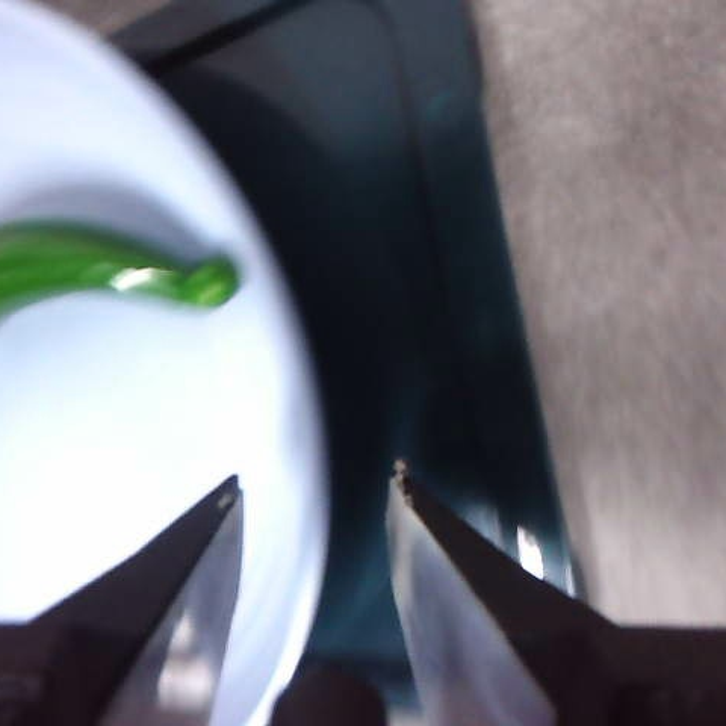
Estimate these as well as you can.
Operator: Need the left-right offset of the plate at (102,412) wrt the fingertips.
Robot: left by 2.3 inches
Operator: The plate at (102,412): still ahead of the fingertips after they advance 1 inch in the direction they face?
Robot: yes
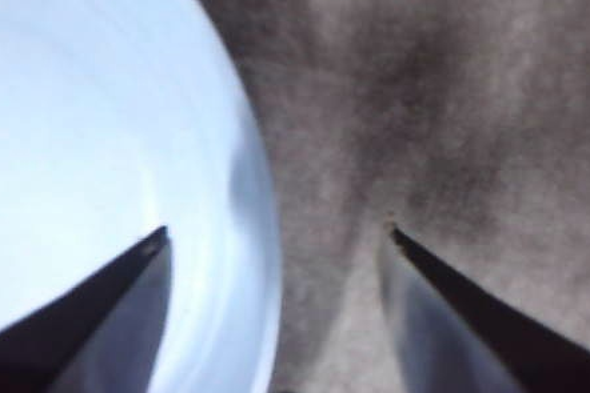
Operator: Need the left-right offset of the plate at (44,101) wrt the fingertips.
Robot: left by 2.5 inches
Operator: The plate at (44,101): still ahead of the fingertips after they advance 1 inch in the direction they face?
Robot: yes
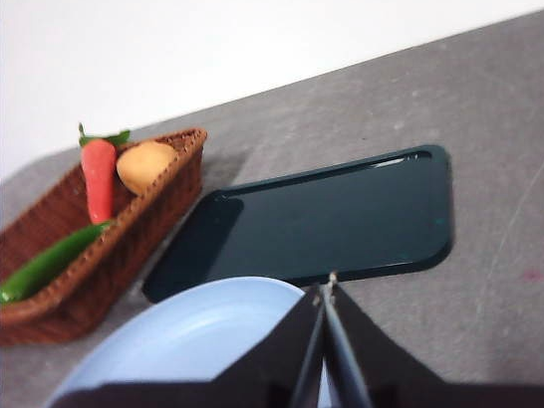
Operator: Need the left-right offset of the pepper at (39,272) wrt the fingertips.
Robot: left by 10.4 inches
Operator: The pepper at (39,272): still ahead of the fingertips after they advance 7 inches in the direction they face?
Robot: yes
